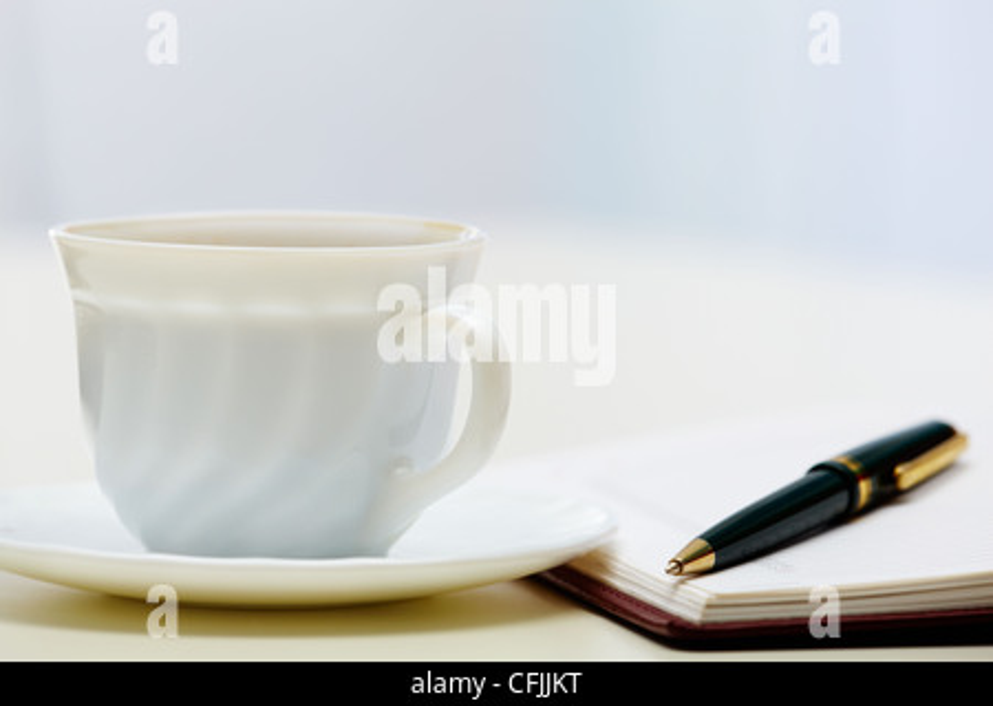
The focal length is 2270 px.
The pen clip at x=930, y=462 sits 0.553m from the camera.
The pen clip at x=930, y=462 lies at a distance from the cup handle at x=475, y=420 of about 0.142m.
The cup rim at x=265, y=215 sits 0.509m from the camera.
The estimated depth of pixel x=398, y=420 from the camera is 0.461m.
